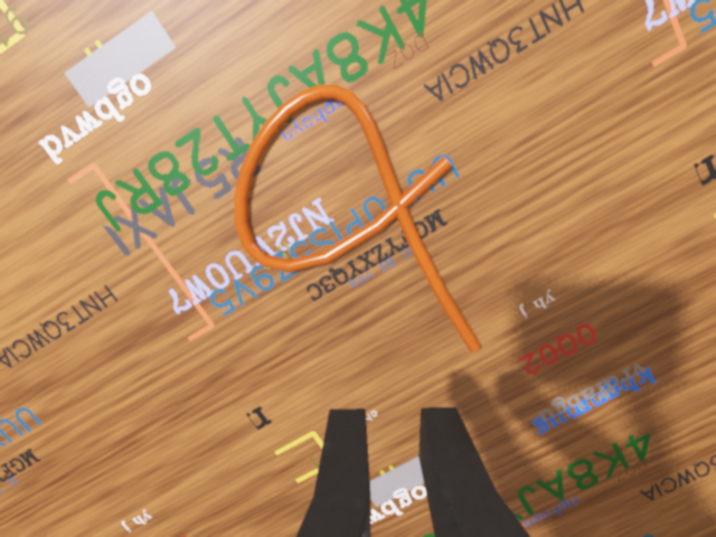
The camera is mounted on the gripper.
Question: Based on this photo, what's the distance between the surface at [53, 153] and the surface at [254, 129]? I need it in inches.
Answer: 3.5 in

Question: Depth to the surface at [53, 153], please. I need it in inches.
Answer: 8.5 in

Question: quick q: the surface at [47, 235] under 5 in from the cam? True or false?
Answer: false

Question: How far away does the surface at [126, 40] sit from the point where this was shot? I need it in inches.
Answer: 8.0 in

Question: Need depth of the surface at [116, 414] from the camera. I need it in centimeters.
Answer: 25.1 cm

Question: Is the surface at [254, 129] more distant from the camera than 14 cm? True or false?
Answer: true

